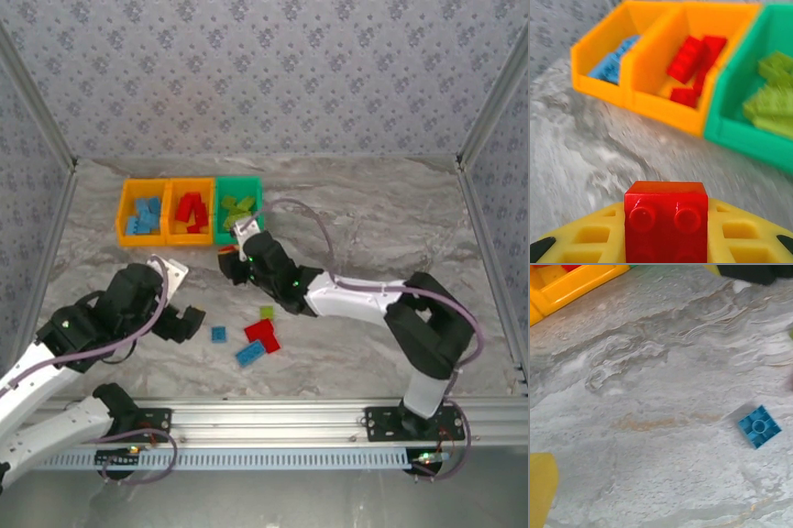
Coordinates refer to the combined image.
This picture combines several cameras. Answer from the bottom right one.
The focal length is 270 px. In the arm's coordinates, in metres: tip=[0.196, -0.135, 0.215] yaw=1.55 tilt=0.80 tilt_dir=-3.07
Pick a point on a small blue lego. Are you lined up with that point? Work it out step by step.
Small blue lego: at (760, 426)
Going straight down, the gripper lands at: (709, 465)
Error right in the picture ≈ 0.051 m
Error up in the picture ≈ 0.037 m
Picture right, in the arm's axes = (cos(yaw), sin(yaw)) = (cos(1.55), sin(1.55)) = (0.021, 1.000)
Picture up, in the arm's axes = (-sin(yaw), cos(yaw)) = (-1.000, 0.021)
Move = error right × picture right + error up × picture up = 0.051 × (0.021, 1.000) + 0.037 × (-1.000, 0.021) = (-0.036, 0.052) m
Goal = tip + move = (0.196, -0.135) + (-0.036, 0.052) = (0.160, -0.083) m
Length of the move = √((-0.036)² + 0.052²) = 0.063 m
Lined up (within 0.02 m)? 0.063 ≥ 0.02, so no
